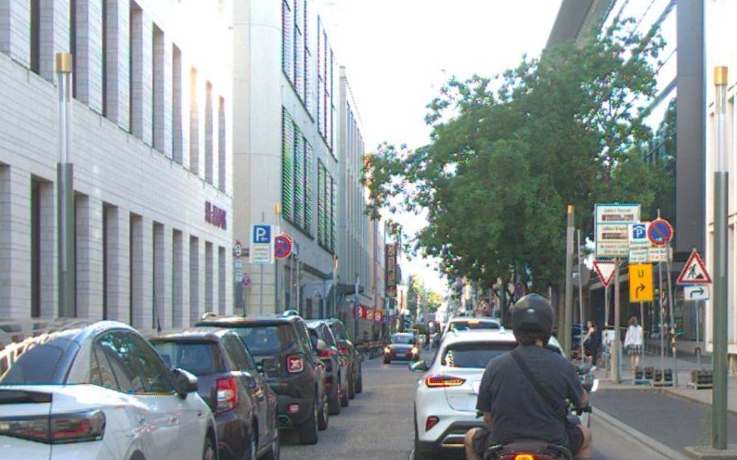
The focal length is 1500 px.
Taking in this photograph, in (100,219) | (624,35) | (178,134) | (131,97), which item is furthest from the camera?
(624,35)

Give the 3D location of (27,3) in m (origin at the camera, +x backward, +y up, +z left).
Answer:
(-23.20, 3.16, 5.00)

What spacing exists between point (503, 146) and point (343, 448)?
37.3m

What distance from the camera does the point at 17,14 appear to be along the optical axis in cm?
2265

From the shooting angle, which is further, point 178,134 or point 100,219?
point 178,134

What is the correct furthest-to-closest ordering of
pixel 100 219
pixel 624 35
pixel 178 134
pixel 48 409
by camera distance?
pixel 624 35
pixel 178 134
pixel 100 219
pixel 48 409

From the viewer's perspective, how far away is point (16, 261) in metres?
22.4

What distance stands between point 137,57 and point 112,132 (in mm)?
3511

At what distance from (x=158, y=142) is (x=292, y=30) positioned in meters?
30.7

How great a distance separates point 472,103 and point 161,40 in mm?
26001

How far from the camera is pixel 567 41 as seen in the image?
201ft

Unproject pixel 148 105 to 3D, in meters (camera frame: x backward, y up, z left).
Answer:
(-32.33, 2.45, 4.55)

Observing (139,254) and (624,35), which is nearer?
(139,254)

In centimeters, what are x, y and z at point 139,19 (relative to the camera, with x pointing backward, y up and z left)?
(-3217, 411, 467)

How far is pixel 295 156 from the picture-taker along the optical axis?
64968 mm

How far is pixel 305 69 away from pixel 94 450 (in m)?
62.9

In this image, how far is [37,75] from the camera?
23.8 meters

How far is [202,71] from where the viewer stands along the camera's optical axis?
1562 inches

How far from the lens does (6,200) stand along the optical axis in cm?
2232

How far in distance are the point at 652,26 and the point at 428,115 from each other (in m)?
10.2

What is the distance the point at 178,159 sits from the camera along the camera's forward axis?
3682 cm

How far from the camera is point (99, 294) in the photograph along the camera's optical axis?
27596 millimetres
